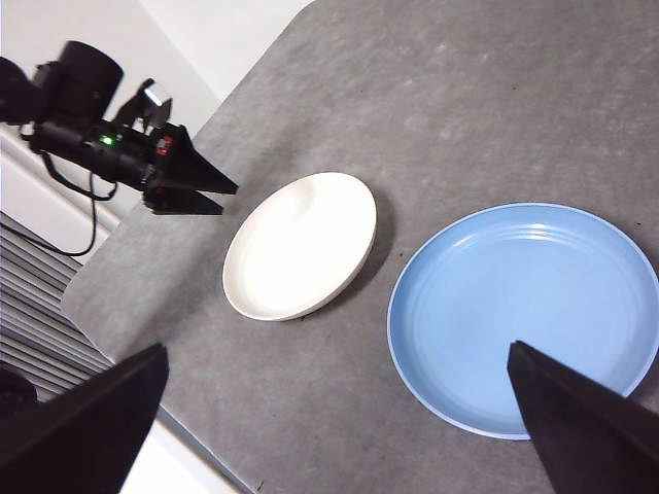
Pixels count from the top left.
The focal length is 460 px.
How far apart sideways are the gripper tips and the blue plate at (548,277), and in what direction?
=> Right by 170 mm
Compute the lateral displacement of the white plate at (303,244) from the center of the fingertips.
=> Left by 40 mm
depth of the blue plate at (548,277)
=> About 377 mm
Depth to the white plate at (303,244), please.
=> About 535 mm
